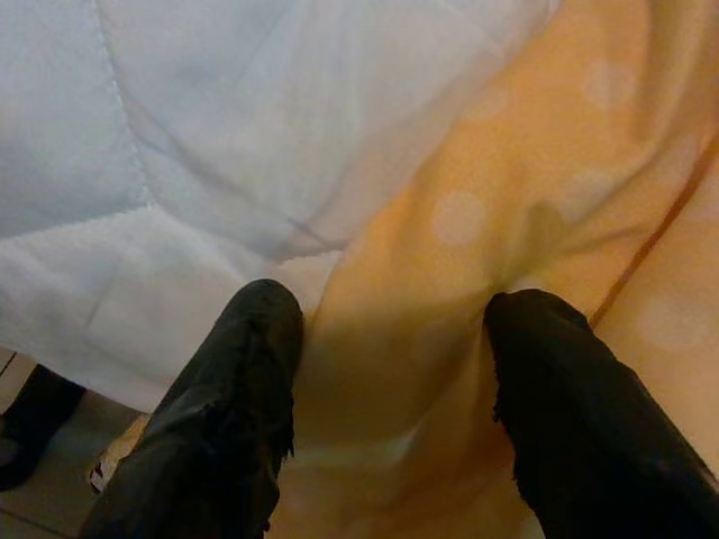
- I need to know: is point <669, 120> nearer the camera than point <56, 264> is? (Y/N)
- Y
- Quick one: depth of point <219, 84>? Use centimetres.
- I'd say 10.4 centimetres.
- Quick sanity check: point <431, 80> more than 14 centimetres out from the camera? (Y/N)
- N
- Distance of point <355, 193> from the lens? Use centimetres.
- Somewhere near 10.7 centimetres.
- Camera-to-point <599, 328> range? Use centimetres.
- Depth: 9.9 centimetres.
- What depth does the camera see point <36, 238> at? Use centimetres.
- I'd say 11.3 centimetres.
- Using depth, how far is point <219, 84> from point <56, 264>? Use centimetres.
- Close to 6.2 centimetres.
